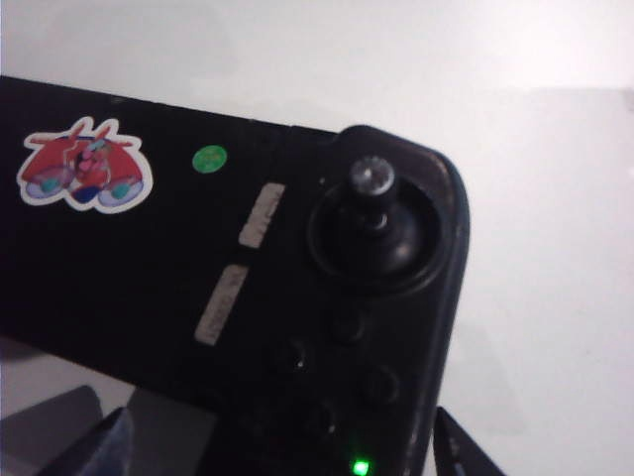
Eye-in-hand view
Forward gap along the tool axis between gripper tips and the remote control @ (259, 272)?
For the fingertips to be even with the remote control @ (259, 272), the arm must advance 0.9 in.
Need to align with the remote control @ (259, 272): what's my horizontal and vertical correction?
To face the remote control @ (259, 272) head-on, the hand should translate 0.2 in to the left and 0.8 in up.
